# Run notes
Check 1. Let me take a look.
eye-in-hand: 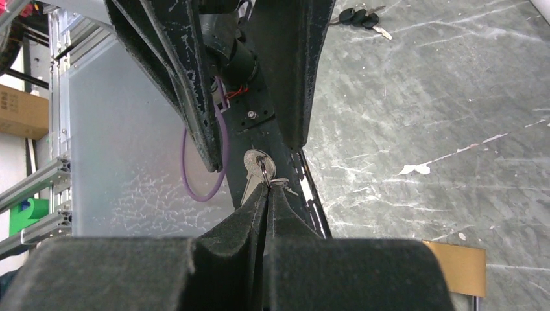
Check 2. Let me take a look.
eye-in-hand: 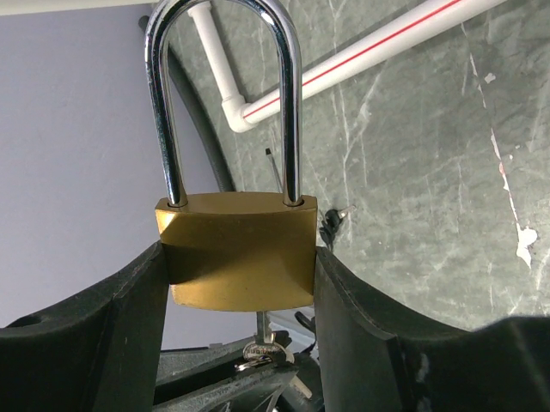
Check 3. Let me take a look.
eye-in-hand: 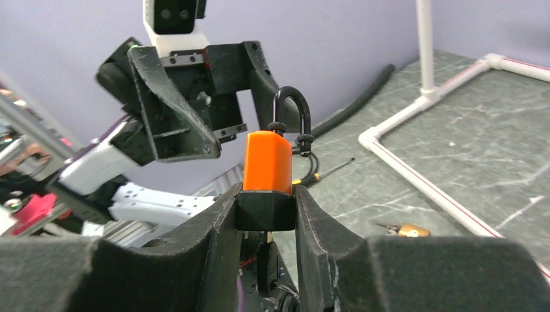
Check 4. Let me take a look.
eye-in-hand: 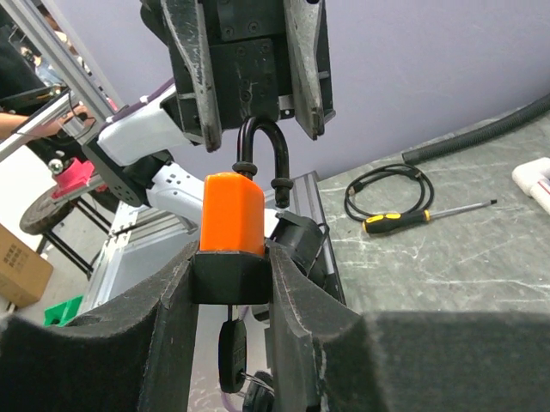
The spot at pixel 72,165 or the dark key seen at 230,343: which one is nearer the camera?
dark key seen at 230,343
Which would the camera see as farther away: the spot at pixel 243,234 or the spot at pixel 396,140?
spot at pixel 396,140
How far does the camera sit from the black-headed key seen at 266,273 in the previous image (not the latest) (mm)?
131
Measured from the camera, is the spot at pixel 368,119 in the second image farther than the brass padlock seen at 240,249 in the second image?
Yes
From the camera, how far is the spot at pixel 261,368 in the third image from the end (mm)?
178
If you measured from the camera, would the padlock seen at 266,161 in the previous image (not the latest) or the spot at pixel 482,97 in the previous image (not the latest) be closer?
padlock seen at 266,161 in the previous image (not the latest)
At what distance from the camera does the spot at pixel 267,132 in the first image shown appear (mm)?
419
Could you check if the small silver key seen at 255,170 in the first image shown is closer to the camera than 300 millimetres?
Yes
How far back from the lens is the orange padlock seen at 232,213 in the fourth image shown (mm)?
116
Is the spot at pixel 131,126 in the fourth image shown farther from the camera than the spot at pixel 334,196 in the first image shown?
Yes
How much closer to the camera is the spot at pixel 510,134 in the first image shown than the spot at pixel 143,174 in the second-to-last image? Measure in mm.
475
